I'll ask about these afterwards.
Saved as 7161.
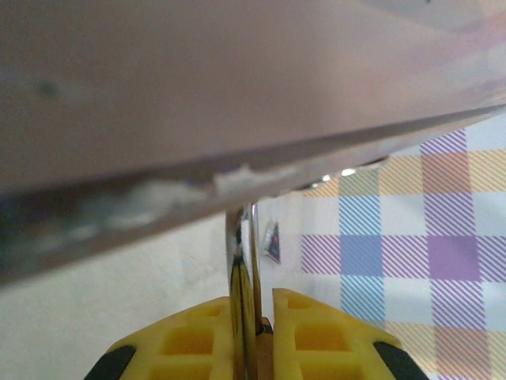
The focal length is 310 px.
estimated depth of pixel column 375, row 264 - 0.667 metres.
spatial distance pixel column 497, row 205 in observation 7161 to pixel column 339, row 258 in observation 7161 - 0.326 metres.
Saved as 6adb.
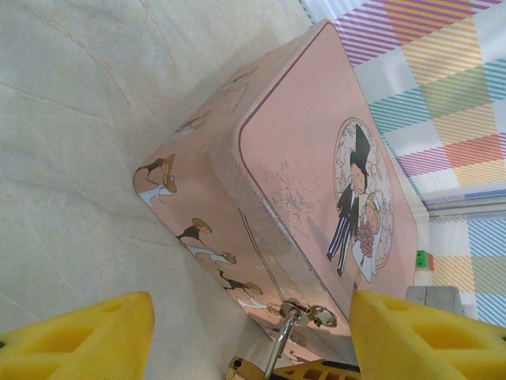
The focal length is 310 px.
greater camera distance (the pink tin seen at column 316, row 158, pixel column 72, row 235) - The pink tin seen at column 316, row 158.
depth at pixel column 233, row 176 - 0.137 metres.
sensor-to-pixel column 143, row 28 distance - 0.206 metres.
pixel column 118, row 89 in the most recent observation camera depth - 0.187 metres.
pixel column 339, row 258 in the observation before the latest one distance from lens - 0.693 metres.
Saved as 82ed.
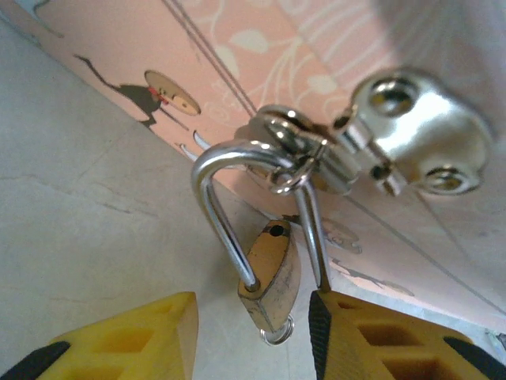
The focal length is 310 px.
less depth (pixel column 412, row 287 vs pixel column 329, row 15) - Pixel column 329, row 15.
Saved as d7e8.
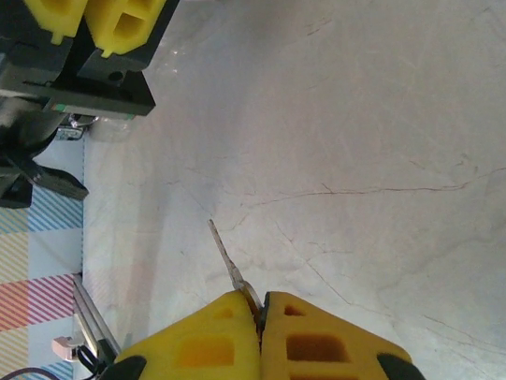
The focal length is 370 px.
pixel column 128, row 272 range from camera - 0.431 metres.
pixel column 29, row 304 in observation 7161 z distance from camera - 0.120 metres.
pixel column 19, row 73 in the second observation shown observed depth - 0.149 metres.
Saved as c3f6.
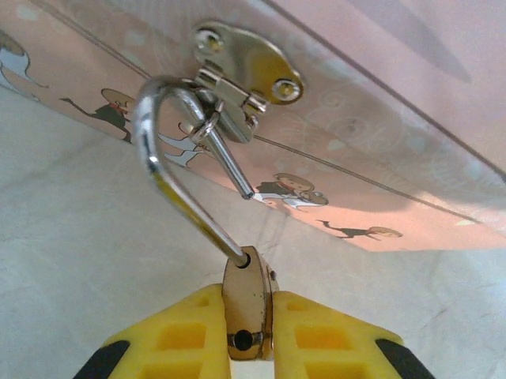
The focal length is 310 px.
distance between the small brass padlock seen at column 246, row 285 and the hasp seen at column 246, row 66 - 0.057 metres.
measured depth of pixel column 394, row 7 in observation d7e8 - 0.144 metres.
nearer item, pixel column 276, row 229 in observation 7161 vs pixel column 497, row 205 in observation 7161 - Pixel column 276, row 229 in observation 7161.
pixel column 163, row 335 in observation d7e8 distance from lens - 0.071 metres.
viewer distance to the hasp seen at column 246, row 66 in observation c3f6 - 0.057 metres.
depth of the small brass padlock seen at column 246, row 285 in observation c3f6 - 0.086 metres.
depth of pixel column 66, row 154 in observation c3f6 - 0.109 metres.
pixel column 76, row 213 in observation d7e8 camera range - 0.686 metres.
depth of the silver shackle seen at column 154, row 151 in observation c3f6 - 0.054 metres.
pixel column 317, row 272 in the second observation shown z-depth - 0.165 metres.
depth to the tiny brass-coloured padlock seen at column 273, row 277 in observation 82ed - 0.094 metres.
